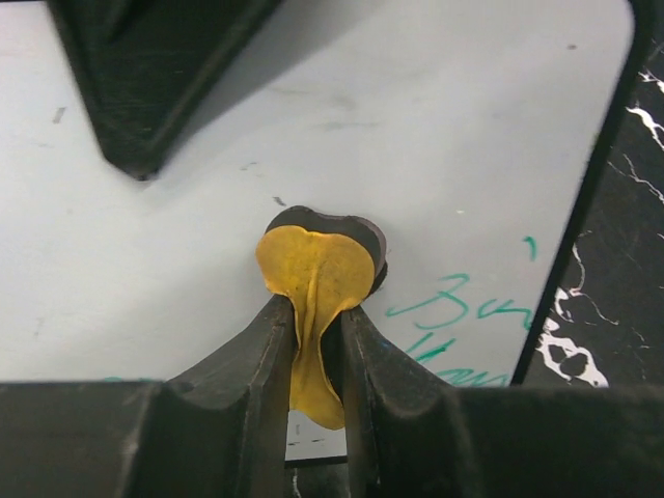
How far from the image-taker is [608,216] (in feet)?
0.935

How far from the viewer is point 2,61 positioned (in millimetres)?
106

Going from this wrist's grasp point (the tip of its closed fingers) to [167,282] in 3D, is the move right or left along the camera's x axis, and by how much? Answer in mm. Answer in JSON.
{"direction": "left", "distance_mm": 49}

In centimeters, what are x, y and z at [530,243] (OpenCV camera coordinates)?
(6.7, -0.2, 15.2)

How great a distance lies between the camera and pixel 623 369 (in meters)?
0.249

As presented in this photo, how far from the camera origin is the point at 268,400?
0.238 ft

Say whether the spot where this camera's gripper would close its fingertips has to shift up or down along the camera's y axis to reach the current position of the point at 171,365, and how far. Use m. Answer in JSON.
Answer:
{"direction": "down", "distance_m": 0.027}

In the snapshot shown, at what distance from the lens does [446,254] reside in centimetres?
15.2

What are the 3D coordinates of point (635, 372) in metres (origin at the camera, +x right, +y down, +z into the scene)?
(0.168, 0.069, 0.249)

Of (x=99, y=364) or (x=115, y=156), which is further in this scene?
(x=99, y=364)

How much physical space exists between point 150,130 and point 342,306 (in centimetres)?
6.8

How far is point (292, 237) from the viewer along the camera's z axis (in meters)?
0.123

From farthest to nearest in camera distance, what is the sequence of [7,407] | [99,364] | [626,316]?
[626,316] > [99,364] > [7,407]

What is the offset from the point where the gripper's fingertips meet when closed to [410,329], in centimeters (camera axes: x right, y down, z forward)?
(3.6, 1.2, 2.3)

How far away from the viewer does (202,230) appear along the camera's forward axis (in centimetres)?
13.9

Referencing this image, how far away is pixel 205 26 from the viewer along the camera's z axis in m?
0.098

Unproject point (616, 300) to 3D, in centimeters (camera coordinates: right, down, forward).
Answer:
(16.7, 3.0, 26.4)

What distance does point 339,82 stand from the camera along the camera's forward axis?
0.381 ft

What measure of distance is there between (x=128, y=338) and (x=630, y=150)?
0.326 metres

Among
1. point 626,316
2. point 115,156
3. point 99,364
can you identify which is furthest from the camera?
point 626,316

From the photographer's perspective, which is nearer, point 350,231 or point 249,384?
point 249,384

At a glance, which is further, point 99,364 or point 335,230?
point 99,364

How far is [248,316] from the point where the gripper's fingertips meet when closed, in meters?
0.028

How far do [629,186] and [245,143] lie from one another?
27.6cm

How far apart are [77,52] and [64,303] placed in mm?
89

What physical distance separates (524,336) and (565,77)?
101mm

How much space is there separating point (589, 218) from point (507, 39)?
20.9cm
